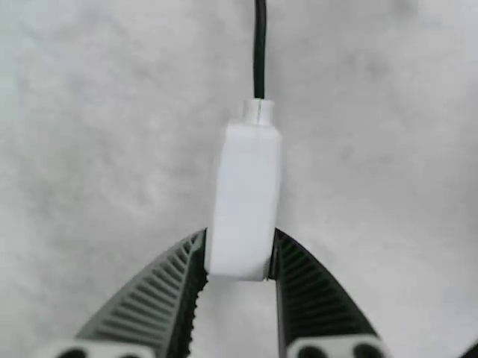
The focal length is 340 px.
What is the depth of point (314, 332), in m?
0.078
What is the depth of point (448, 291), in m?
0.155
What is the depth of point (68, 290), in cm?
16.7
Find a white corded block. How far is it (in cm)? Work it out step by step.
Pixel: (247, 180)
Opposite edges: (234, 278), (260, 99)
Size in pixels = √((260 − 234)² + (278 − 99)²) = 181 px
Physical size ≈ 5.8 cm
Distance = focal length × physical size / size in pixels = 340 × 5.8 / 181 = 10.9 cm
